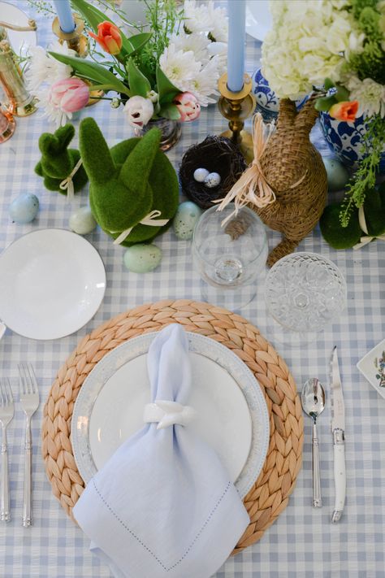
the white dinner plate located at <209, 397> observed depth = 1.29 metres
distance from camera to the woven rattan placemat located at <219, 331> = 1.32 metres
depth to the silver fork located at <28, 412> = 1.33 metres
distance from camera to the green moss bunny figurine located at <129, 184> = 1.22 metres
